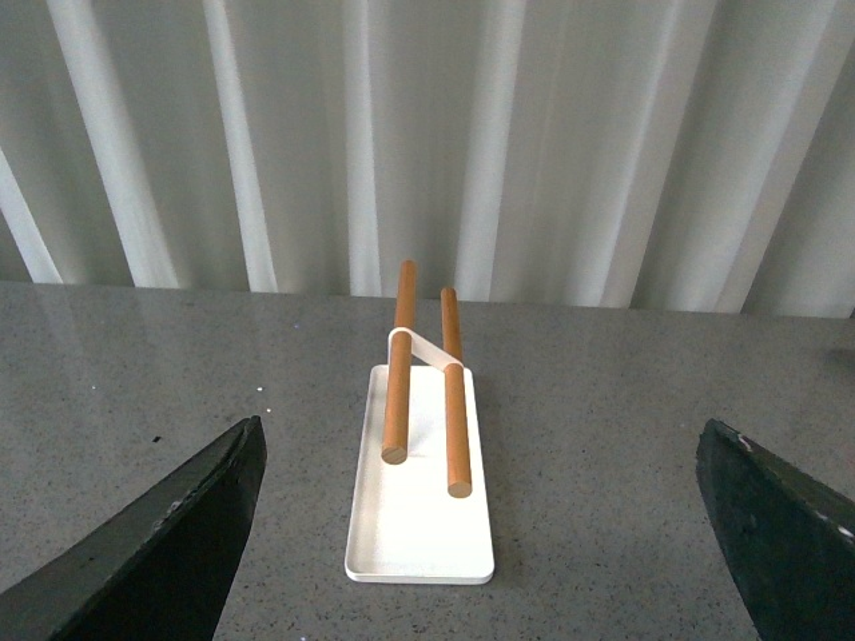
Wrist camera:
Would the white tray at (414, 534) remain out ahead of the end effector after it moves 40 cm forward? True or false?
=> false
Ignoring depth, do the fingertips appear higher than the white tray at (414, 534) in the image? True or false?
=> True.
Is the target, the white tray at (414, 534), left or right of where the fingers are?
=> Left for the white tray at (414, 534).
